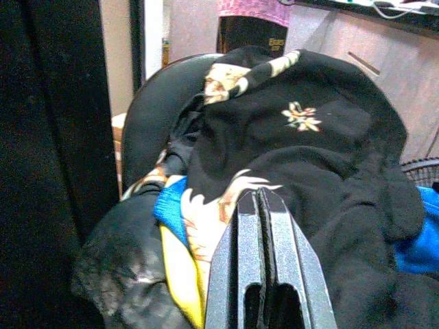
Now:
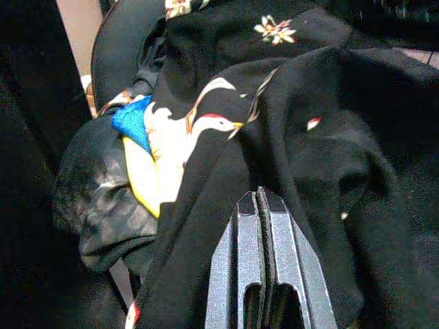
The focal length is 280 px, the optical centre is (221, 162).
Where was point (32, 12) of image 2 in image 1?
[86, 88]
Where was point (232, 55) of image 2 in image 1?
[262, 138]
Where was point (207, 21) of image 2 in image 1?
[241, 107]
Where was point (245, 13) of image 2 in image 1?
[276, 100]
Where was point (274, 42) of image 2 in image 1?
[299, 128]
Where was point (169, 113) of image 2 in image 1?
[203, 198]
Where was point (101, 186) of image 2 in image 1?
[139, 280]
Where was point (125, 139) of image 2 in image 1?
[162, 228]
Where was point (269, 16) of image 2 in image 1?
[296, 102]
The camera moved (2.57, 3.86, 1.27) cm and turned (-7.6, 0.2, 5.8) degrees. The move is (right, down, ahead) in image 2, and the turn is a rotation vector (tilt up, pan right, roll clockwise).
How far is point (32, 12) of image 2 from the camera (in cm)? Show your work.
In image 1: (86, 88)
Lens distortion: small
With the camera's turn undone = (86, 88) rotated by (7.6, -0.2, -5.8) degrees = (70, 62)
Shift in y = 62 − 12 = 50 px
Pixels from centre = 62 − 162 = -100 px
Depth = (focal length × move down − pixels from centre × move ahead) / shift = (280 × 3.86 − (-100) × 1.27) / 50 = (1080.8 − (-127)) / 50 = 1207.8 / 50 = 24.2 cm
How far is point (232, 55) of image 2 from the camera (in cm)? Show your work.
In image 1: (262, 138)
Lens distortion: small
With the camera's turn undone = (262, 138) rotated by (7.6, -0.2, -5.8) degrees = (257, 96)
Shift in y = 96 − 55 = 41 px
Pixels from centre = 96 − 162 = -66 px
Depth = (focal length × move down − pixels from centre × move ahead) / shift = (280 × 3.86 − (-66) × 1.27) / 41 = (1080.8 − (-83.82)) / 41 = 1164.62 / 41 = 28.4 cm
